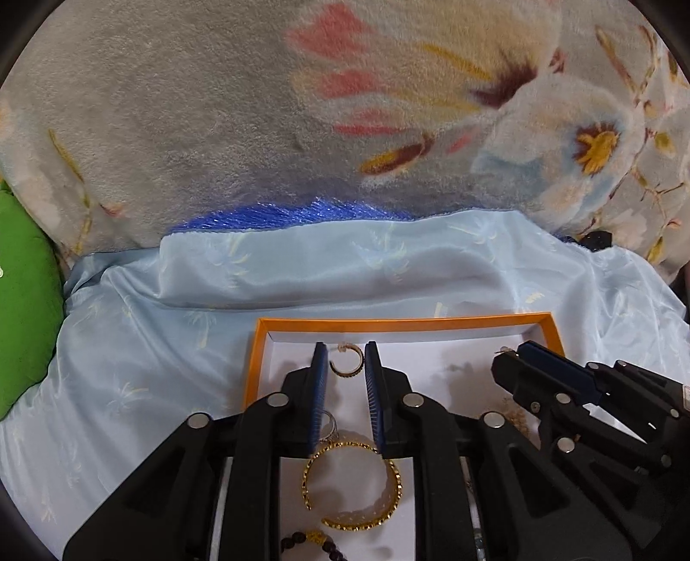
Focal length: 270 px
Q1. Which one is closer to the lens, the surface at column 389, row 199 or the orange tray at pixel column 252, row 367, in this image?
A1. the orange tray at pixel column 252, row 367

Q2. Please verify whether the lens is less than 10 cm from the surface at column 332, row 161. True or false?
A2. false

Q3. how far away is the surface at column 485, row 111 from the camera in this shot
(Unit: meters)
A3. 0.138 m

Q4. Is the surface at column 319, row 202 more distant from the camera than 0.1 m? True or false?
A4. true

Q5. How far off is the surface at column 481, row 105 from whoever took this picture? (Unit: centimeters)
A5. 13.4 cm

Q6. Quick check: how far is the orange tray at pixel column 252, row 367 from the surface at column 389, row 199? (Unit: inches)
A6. 6.4 in

